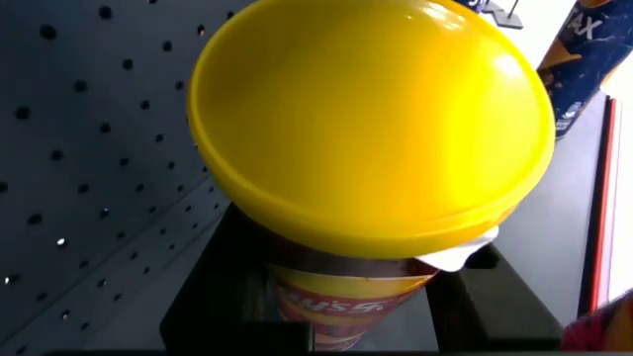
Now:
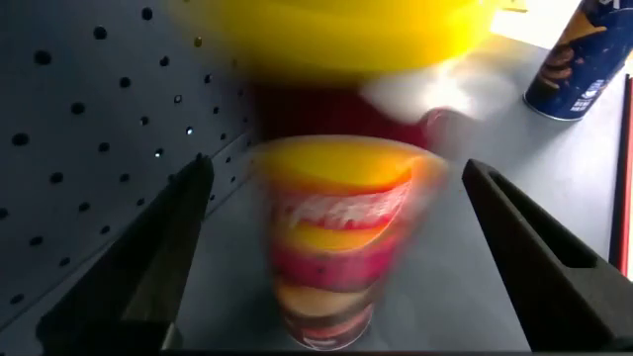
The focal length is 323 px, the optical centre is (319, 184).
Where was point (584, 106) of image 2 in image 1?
[564, 125]
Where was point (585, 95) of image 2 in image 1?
[564, 116]
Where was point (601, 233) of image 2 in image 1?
[578, 243]
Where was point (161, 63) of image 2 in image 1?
[177, 85]
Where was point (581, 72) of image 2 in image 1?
[560, 95]
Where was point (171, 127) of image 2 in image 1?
[184, 141]
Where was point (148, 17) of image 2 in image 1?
[168, 45]
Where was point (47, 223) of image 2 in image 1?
[72, 229]
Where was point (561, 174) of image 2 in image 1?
[542, 188]
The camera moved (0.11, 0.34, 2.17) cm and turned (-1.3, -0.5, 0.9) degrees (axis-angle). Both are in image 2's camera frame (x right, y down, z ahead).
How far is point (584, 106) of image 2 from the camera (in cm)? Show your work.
In image 1: (564, 125)
Lens distortion: small
Without the rotation = (564, 125) rotated by (1.3, 0.5, -0.9) degrees = (569, 113)
Parallax in x = 569 − 584 = -15 px
Pixels from centre = 569 − 319 = 250 px
Depth = (focal length × move right − pixels from centre × move ahead) / parallax = (323 × 0.11 − 250 × 2.17) / (-15) = (35.53 − 542.5) / (-15) = -506.97 / (-15) = 33.8 cm
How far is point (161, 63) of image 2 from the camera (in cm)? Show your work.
In image 1: (177, 85)
Lens distortion: small
Without the rotation = (177, 85) rotated by (1.3, 0.5, -0.9) degrees = (178, 80)
Parallax in x = 178 − 161 = 17 px
Pixels from centre = 178 − 319 = -141 px
Depth = (focal length × move right − pixels from centre × move ahead) / parallax = (323 × 0.11 − (-141) × 2.17) / 17 = (35.53 − (-305.97)) / 17 = 341.5 / 17 = 20.1 cm
